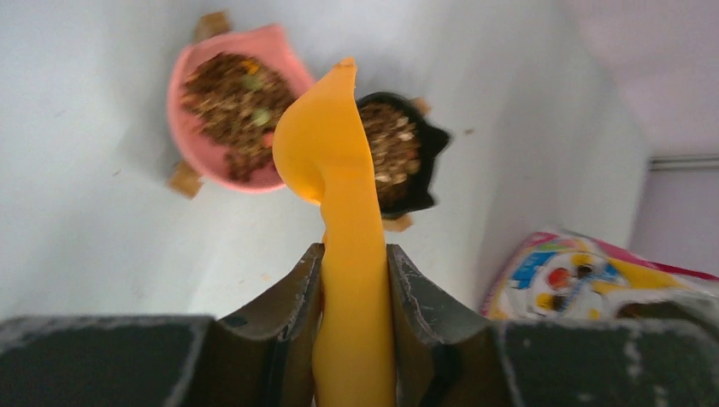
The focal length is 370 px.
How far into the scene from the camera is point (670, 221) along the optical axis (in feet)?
2.779

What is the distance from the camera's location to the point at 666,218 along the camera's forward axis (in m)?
0.855

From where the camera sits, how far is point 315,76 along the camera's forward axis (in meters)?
0.386

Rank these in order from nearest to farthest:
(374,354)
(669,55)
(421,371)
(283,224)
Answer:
(421,371) < (374,354) < (283,224) < (669,55)

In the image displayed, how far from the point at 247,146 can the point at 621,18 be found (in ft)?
2.205

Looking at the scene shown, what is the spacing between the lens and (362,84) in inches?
16.41

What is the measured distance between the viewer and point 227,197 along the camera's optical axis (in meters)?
0.343

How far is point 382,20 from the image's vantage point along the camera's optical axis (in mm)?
431

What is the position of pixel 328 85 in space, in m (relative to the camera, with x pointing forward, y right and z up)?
(0.179, -0.015, 0.058)

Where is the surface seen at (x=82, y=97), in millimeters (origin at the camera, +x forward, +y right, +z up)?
(281, -212, 81)

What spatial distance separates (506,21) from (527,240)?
1.128 feet

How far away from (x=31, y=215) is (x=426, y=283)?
1.008ft

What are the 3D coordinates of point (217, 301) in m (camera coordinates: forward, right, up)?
(0.341, -0.132, -0.091)

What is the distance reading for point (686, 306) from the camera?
313 mm

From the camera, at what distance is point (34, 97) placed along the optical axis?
26.6 centimetres

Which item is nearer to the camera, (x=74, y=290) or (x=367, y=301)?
(x=367, y=301)

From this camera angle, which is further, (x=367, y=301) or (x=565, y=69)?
(x=565, y=69)

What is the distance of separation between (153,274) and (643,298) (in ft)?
1.440

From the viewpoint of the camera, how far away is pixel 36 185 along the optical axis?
0.269 metres

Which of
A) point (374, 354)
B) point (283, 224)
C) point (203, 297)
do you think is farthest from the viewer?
point (283, 224)

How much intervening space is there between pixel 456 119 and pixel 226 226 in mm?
333

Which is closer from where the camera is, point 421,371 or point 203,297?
point 421,371

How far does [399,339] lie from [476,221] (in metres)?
0.469
